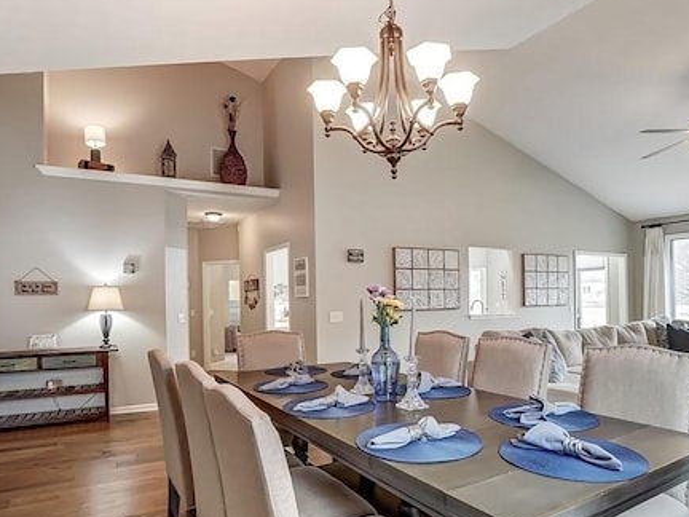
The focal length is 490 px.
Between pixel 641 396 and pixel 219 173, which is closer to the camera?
pixel 641 396

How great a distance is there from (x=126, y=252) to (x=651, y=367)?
5274 millimetres

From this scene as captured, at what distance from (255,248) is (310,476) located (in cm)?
537

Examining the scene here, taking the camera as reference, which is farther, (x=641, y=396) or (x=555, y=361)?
(x=555, y=361)

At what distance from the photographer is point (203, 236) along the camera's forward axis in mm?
8463

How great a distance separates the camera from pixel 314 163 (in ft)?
17.5

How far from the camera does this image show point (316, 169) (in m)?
5.32

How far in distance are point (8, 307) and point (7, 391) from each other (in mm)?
850

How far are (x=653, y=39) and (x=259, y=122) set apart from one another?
4.69 meters

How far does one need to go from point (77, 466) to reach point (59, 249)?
8.40ft

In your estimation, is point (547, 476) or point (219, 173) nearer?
point (547, 476)

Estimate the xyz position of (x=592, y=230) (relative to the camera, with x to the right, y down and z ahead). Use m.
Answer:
(3.89, -0.43, 7.45)

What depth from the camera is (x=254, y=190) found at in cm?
606

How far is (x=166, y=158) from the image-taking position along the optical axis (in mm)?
6185

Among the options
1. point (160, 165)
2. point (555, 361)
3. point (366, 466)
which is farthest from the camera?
point (160, 165)

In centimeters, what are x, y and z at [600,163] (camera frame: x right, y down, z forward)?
(347, -127, 649)

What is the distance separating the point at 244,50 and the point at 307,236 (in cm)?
258

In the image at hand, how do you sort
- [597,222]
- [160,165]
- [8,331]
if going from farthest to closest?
[597,222], [160,165], [8,331]

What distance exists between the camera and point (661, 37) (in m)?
4.18

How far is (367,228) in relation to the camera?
5519 millimetres

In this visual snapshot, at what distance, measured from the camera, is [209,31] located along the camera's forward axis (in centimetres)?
277

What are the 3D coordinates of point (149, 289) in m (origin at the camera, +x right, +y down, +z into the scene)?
(-2.22, 0.37, 5.65)

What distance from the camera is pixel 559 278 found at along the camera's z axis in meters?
6.96
